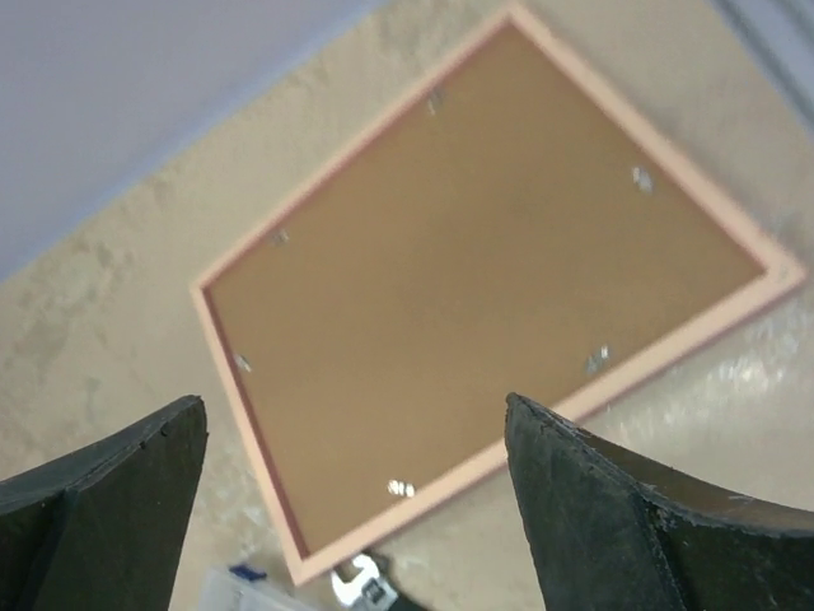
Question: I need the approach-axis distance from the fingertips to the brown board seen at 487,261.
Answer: Roughly 26.3 centimeters ahead of the tips.

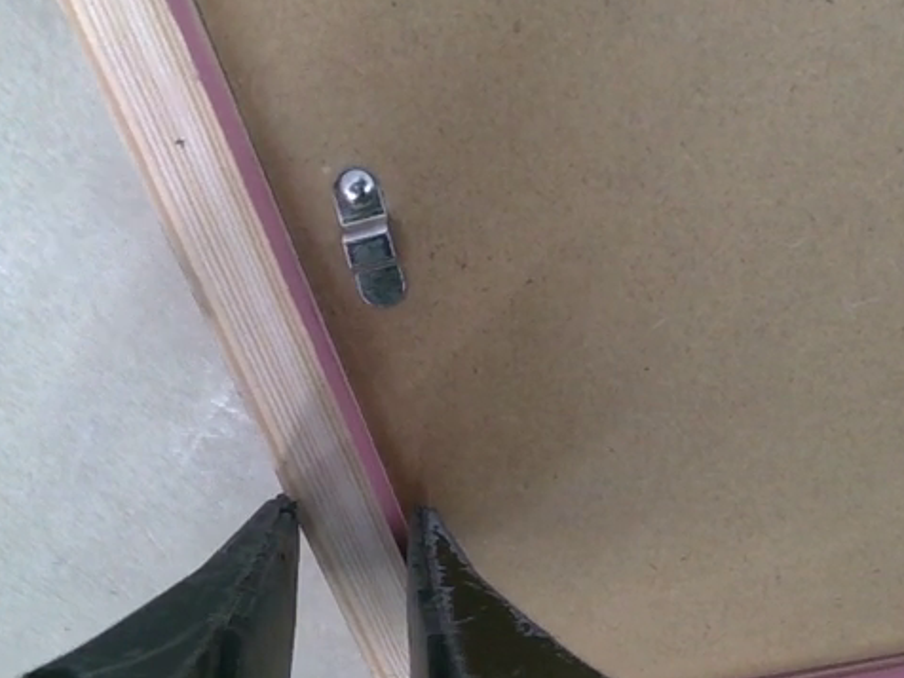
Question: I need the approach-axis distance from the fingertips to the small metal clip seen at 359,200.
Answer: Roughly 2.7 centimeters ahead of the tips.

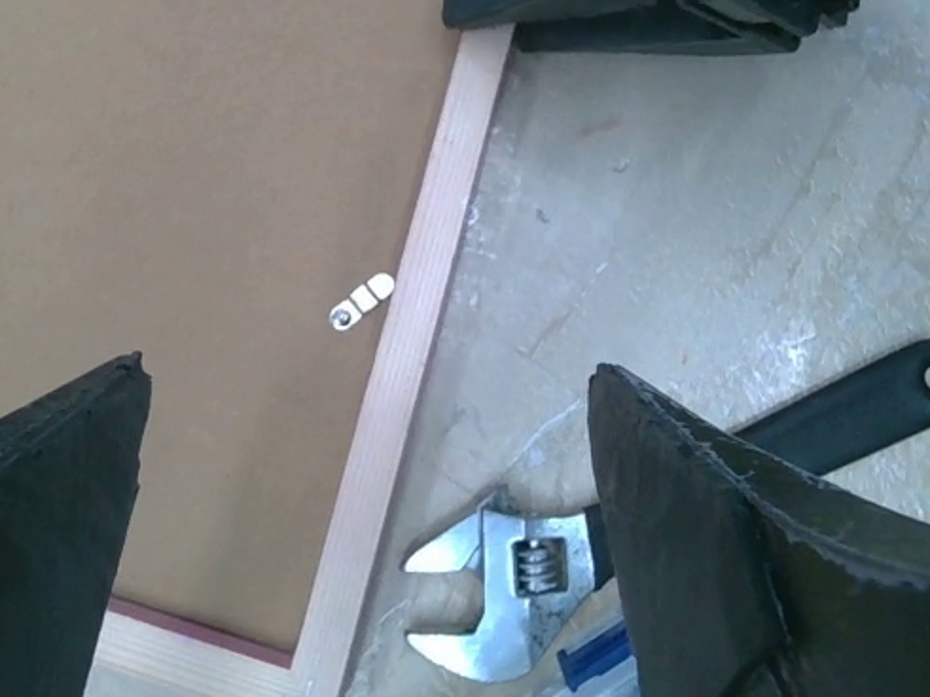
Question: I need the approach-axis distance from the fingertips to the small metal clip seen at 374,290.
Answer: Roughly 8.3 centimeters ahead of the tips.

